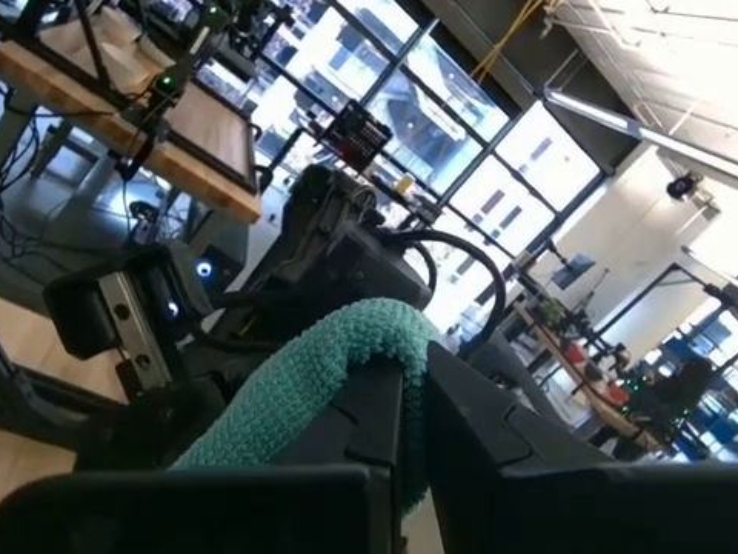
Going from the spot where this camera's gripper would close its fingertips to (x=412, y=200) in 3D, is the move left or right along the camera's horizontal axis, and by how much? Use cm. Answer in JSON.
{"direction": "right", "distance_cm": 41.1}

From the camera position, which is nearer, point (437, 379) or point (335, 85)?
point (437, 379)

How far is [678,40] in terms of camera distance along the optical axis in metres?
3.977

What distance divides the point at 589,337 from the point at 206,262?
308.6 centimetres

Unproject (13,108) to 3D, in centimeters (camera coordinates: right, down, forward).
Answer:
(-91.1, -43.0, 126.4)

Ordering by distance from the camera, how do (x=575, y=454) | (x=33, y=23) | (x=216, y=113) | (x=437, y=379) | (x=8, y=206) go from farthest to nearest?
1. (x=216, y=113)
2. (x=8, y=206)
3. (x=33, y=23)
4. (x=437, y=379)
5. (x=575, y=454)

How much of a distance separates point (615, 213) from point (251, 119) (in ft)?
12.867

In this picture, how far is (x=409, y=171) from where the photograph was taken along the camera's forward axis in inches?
200.80

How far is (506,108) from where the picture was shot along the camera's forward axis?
5.157m

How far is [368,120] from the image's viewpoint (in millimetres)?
4226

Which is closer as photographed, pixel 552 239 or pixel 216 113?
pixel 216 113

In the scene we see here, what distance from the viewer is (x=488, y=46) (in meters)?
4.907

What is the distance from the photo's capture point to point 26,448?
52.4cm

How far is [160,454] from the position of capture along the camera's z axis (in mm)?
173

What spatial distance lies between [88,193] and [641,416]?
11.797 ft

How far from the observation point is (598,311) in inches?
178.59

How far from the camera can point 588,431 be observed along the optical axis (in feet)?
10.609

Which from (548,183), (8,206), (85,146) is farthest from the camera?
(548,183)

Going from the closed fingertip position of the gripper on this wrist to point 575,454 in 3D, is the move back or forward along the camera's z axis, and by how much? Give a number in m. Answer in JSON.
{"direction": "back", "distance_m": 0.048}

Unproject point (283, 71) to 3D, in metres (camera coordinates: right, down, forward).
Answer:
(-0.788, -1.892, 4.584)

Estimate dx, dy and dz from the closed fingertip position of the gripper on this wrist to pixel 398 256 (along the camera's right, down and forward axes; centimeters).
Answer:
(0.6, -3.0, 18.0)

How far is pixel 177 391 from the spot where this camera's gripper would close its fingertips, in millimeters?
111

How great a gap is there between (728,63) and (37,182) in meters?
4.586

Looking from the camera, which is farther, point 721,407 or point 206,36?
point 721,407

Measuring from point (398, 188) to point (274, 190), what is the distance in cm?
115.5

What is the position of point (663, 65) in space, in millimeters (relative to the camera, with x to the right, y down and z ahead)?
(2603, -1869, 4354)

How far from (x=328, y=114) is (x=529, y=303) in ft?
8.148
